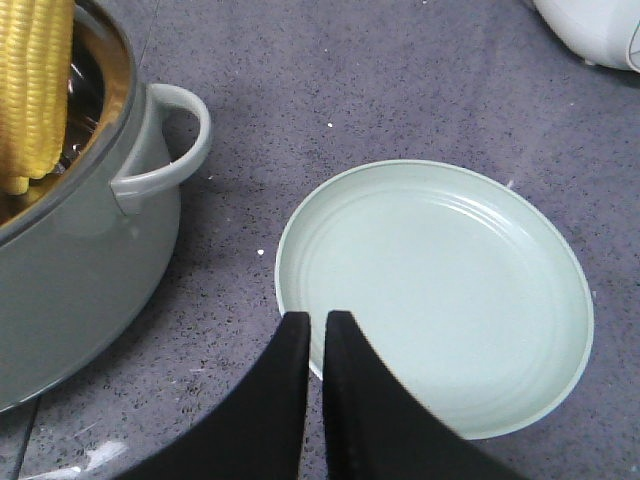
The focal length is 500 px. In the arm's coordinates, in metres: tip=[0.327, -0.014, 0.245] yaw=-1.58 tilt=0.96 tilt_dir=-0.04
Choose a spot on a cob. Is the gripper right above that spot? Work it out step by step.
Cob: at (36, 27)
Where the gripper would land: (297, 467)
Offset right in the picture ≈ -0.145 m
Offset up in the picture ≈ 0.187 m
Picture right, in the arm's axes = (cos(yaw), sin(yaw)) = (cos(-1.58), sin(-1.58)) = (-0.009, -1.000)
Picture up, in the arm's axes = (-sin(yaw), cos(yaw)) = (1.000, -0.009)
Move = offset right · picture right + offset up · picture up = -0.145 · (-0.009, -1.000) + 0.187 · (1.000, -0.009) = (0.188, 0.143) m
New position = tip + move = (0.327, -0.014) + (0.188, 0.143) = (0.515, 0.129) m
Length of the move = √(0.188² + 0.143²) = 0.236 m
Lined up (within 0.02 m)? 0.236 ≥ 0.02, so no
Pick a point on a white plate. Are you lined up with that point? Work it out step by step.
White plate: at (461, 284)
Where the gripper would land: (297, 467)
Offset right in the picture ≈ 0.108 m
Offset up in the picture ≈ 0.114 m
Picture right, in the arm's axes = (cos(yaw), sin(yaw)) = (cos(-1.58), sin(-1.58)) = (-0.009, -1.000)
Picture up, in the arm's axes = (-sin(yaw), cos(yaw)) = (1.000, -0.009)
Move = offset right · picture right + offset up · picture up = 0.108 · (-0.009, -1.000) + 0.114 · (1.000, -0.009) = (0.113, -0.109) m
New position = tip + move = (0.327, -0.014) + (0.113, -0.109) = (0.440, -0.123) m
Length of the move = √(0.113² + (-0.109)²) = 0.157 m
Lined up (within 0.02 m)? 0.157 ≥ 0.02, so no
